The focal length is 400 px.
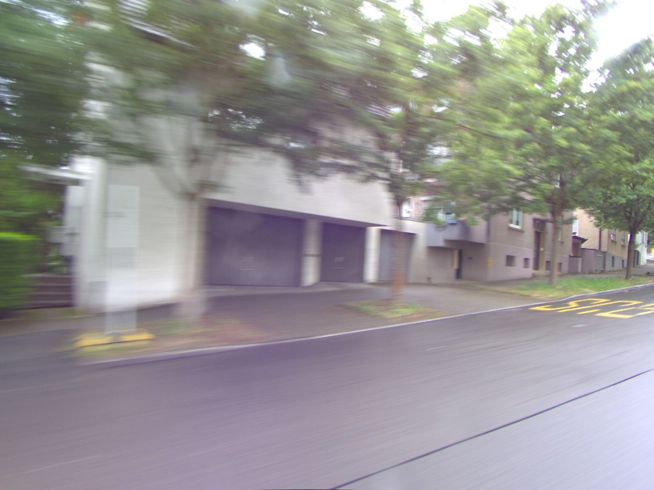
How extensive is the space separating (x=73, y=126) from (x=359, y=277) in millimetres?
12074

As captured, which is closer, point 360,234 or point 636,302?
point 636,302

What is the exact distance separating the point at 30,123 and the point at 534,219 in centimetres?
2447

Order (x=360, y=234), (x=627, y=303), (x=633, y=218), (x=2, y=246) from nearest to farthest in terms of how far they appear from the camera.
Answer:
1. (x=2, y=246)
2. (x=627, y=303)
3. (x=360, y=234)
4. (x=633, y=218)

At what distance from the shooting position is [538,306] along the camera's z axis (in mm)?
11181

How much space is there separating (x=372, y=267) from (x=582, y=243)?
928 inches

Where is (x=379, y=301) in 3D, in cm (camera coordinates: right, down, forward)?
(138, 145, 1063)

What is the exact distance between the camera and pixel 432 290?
14286mm

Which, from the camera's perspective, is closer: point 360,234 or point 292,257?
point 292,257

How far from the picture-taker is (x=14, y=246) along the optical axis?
8257mm

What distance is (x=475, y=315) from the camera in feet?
32.2

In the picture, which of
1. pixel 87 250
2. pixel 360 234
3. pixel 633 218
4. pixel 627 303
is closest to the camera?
pixel 87 250

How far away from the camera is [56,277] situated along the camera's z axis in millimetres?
10891

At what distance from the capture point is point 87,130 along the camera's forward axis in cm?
634

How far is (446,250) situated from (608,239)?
67.9 ft

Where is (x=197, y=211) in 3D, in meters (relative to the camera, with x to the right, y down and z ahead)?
(-2.47, -0.61, 7.54)

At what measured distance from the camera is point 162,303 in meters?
10.0

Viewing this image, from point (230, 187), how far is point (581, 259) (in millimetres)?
27015

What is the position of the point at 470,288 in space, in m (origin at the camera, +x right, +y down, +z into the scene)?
(5.20, 1.54, 14.86)

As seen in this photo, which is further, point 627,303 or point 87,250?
point 627,303

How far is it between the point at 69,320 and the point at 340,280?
9.05 m

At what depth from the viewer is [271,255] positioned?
1408 cm

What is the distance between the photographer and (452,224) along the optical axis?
19.7 m
